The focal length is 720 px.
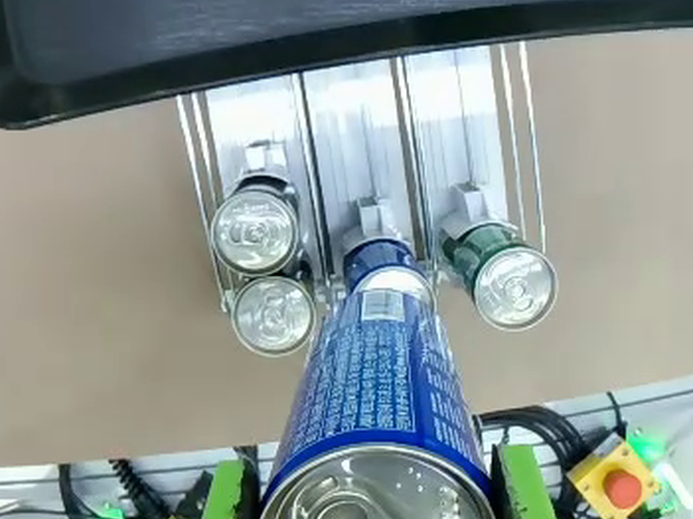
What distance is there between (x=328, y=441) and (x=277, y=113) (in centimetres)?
41.5

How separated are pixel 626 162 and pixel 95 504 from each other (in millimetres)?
664

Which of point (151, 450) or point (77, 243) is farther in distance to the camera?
point (151, 450)

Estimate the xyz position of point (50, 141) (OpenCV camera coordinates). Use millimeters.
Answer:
(-231, -95, 523)

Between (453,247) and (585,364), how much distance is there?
0.190 meters

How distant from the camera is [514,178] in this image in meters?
0.548

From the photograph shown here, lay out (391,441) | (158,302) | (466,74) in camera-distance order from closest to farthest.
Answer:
1. (391,441)
2. (466,74)
3. (158,302)

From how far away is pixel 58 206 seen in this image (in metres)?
0.536

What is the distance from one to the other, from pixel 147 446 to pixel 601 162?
0.450m

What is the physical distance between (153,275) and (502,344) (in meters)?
0.291

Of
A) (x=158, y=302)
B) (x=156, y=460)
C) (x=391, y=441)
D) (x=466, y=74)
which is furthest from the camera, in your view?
(x=156, y=460)

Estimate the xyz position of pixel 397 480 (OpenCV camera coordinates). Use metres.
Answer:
(0.010, 0.041, 0.129)

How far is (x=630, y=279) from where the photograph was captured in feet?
1.885

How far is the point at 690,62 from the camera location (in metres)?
0.532

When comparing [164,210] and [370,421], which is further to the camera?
[164,210]

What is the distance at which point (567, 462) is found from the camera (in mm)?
771

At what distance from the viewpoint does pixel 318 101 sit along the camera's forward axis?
20.53 inches

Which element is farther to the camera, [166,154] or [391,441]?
[166,154]

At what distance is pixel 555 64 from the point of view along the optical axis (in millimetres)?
529

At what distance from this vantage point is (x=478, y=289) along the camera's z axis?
417 millimetres

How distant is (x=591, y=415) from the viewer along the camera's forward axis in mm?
766

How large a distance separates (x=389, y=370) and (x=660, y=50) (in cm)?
47.9

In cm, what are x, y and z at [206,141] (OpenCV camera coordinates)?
(-10.5, -9.0, 52.9)
